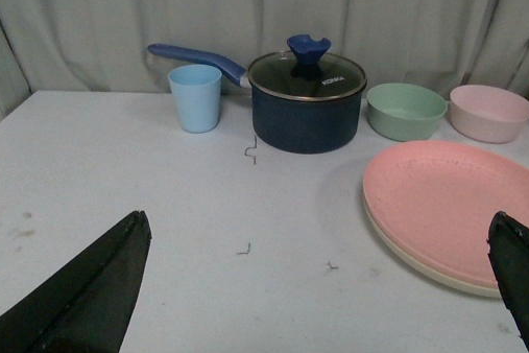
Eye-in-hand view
- tcp to the pink plate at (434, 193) along the approach axis, how far
Tell me briefly.
- Around 31.2 centimetres forward.
- how much do we shift the wrist sideways to center the fingers on the pink plate
Tell me briefly.
- Around 18.4 centimetres to the right.
